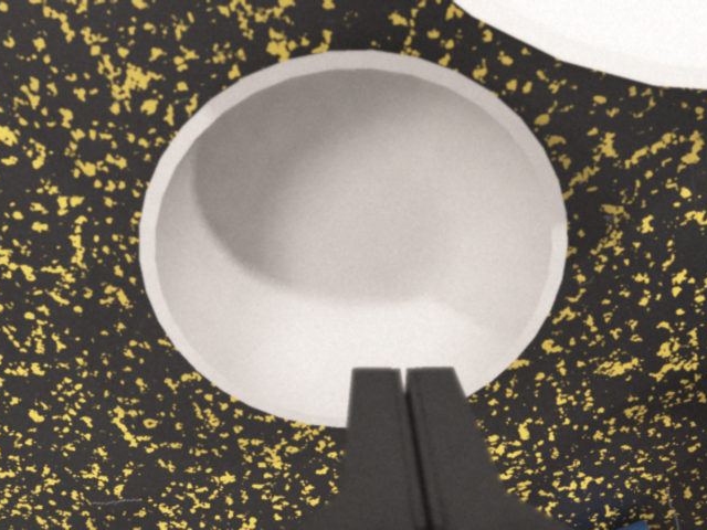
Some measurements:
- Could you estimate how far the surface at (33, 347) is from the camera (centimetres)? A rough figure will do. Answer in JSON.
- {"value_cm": 17}
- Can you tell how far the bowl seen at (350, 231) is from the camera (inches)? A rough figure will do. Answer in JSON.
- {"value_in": 6}
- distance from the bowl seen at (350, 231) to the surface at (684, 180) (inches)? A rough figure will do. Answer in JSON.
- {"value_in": 3}
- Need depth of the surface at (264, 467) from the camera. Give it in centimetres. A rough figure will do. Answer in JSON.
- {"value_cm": 19}
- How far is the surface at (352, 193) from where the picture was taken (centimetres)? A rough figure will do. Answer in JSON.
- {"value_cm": 14}
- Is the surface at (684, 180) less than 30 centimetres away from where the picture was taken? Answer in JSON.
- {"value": true}
